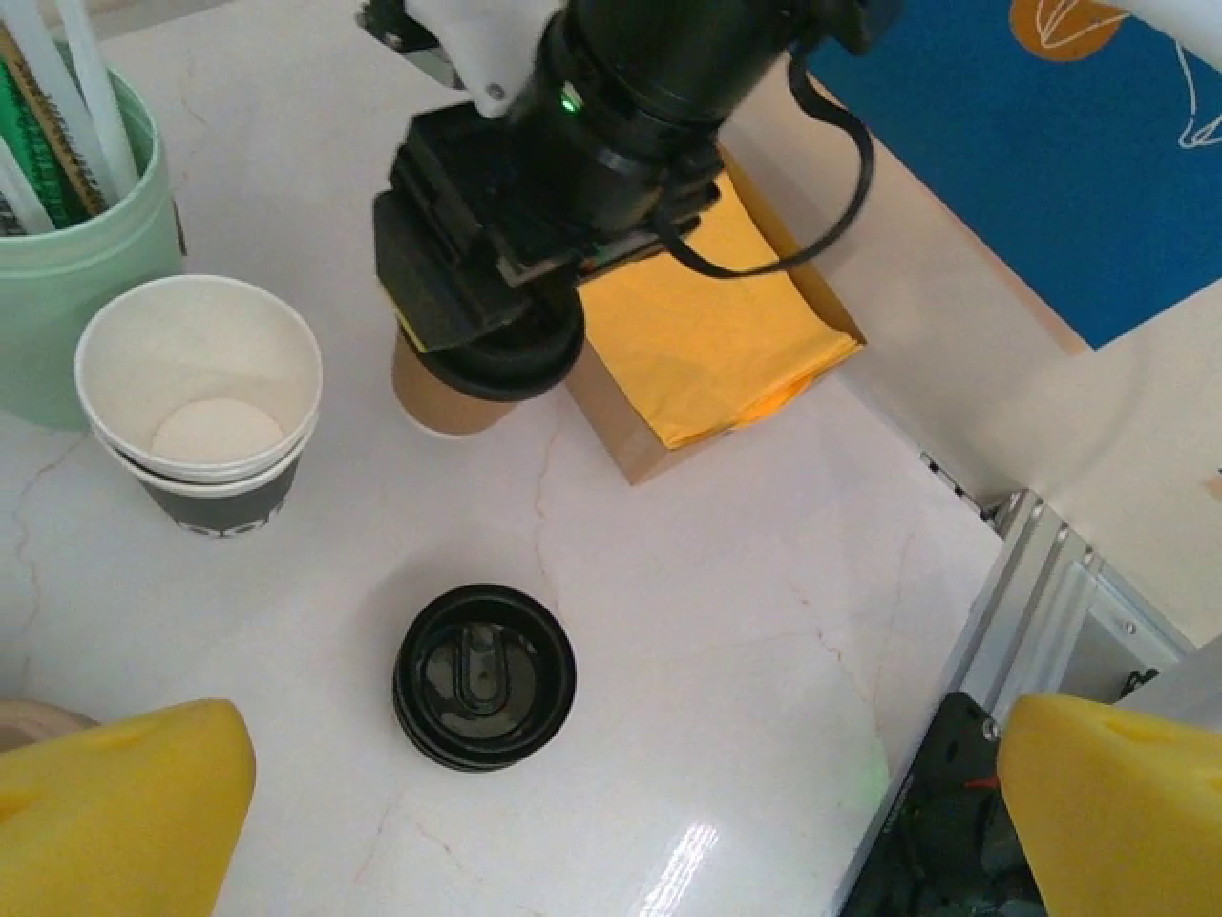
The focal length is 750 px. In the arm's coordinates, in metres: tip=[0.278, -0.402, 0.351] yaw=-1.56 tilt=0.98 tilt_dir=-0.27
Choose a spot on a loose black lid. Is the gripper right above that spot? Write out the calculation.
Loose black lid: at (485, 675)
Where the gripper would land: (373, 821)
Error right in the picture ≈ 0.045 m
Error up in the picture ≈ 0.068 m
Picture right, in the arm's axes = (cos(yaw), sin(yaw)) = (cos(-1.56), sin(-1.56)) = (0.011, -1.000)
Picture up, in the arm's axes = (-sin(yaw), cos(yaw)) = (1.000, 0.011)
Move = error right * picture right + error up * picture up = 0.045 * (0.011, -1.000) + 0.068 * (1.000, 0.011) = (0.068, -0.044) m
New position = tip + move = (0.278, -0.402) + (0.068, -0.044) = (0.346, -0.446) m
Distance to move = sqrt(0.068^2 + (-0.044)^2) = 0.081 m
Lined up (within 0.02 m)? 0.081 >= 0.02, so no
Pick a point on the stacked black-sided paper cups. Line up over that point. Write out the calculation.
Stacked black-sided paper cups: at (201, 411)
Where the gripper would land: (373, 821)
Error right in the picture ≈ -0.110 m
Error up in the picture ≈ 0.177 m
Picture right, in the arm's axes = (cos(yaw), sin(yaw)) = (cos(-1.56), sin(-1.56)) = (0.011, -1.000)
Picture up, in the arm's axes = (-sin(yaw), cos(yaw)) = (1.000, 0.011)
Move = error right * picture right + error up * picture up = -0.110 * (0.011, -1.000) + 0.177 * (1.000, 0.011) = (0.176, 0.112) m
New position = tip + move = (0.278, -0.402) + (0.176, 0.112) = (0.454, -0.290) m
Distance to move = sqrt(0.176^2 + 0.112^2) = 0.209 m
Lined up before moving (within 0.02 m)? 0.209 >= 0.02, so no
